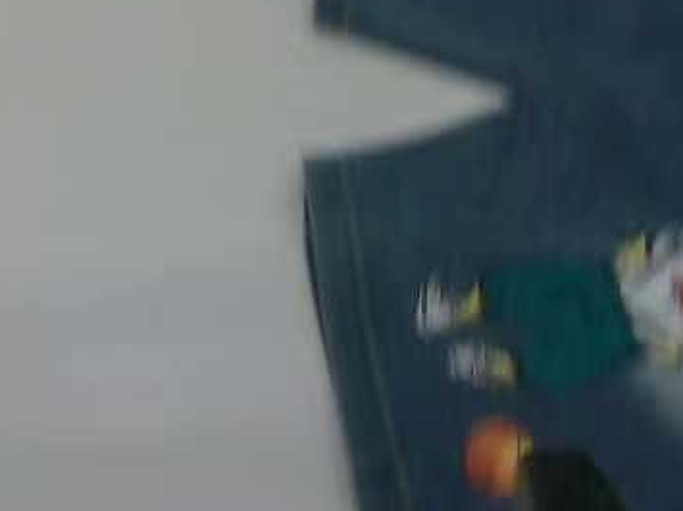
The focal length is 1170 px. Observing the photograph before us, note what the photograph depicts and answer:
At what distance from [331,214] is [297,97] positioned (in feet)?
0.211

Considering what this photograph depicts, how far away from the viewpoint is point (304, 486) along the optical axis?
1.350 ft

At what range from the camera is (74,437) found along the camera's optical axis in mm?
427

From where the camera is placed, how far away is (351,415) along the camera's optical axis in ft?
1.395

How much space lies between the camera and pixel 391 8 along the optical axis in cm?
53.3

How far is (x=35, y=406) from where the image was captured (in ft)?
1.425

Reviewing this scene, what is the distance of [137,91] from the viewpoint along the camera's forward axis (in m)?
0.513

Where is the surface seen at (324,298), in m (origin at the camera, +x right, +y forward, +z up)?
(-0.007, 0.453, -0.017)

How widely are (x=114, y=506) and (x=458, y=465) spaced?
122mm

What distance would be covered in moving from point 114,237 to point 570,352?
0.184 metres

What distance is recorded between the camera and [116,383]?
438mm

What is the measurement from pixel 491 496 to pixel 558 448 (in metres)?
0.031

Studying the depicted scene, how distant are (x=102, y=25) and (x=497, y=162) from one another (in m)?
0.190

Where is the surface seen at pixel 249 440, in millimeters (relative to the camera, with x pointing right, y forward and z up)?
(-33, 423, -67)

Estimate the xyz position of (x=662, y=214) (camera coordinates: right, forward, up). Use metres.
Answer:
(0.125, 0.467, 0.016)

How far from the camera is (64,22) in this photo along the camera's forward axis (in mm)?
535

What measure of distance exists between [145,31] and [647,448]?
0.282m

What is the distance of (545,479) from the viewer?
0.388 ft
